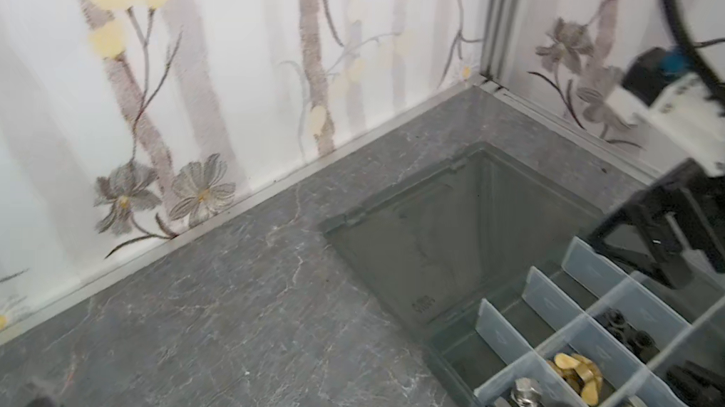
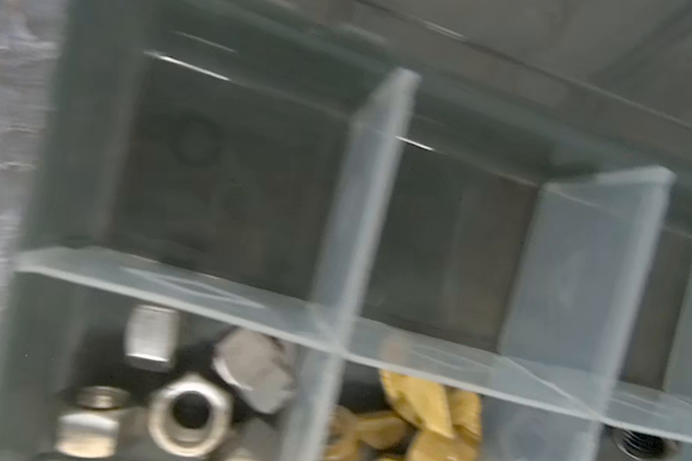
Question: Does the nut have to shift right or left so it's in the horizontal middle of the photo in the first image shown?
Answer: left

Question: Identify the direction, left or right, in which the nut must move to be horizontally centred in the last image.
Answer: right

